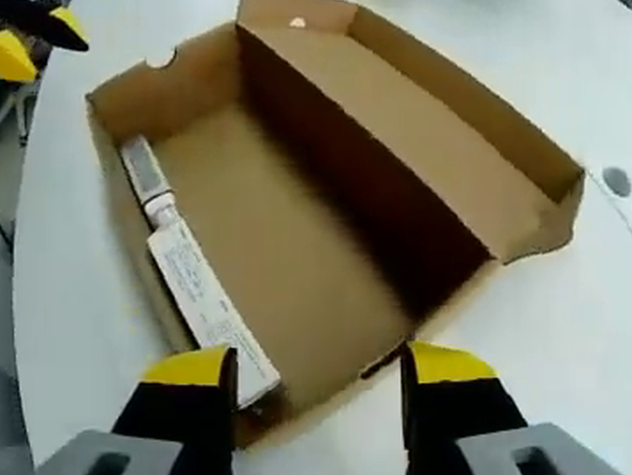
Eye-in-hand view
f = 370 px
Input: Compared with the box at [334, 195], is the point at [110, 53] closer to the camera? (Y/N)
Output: N
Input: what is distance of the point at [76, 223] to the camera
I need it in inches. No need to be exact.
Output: 12 inches
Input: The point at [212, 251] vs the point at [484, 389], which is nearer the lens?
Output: the point at [484, 389]
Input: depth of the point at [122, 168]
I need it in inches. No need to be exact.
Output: 11 inches
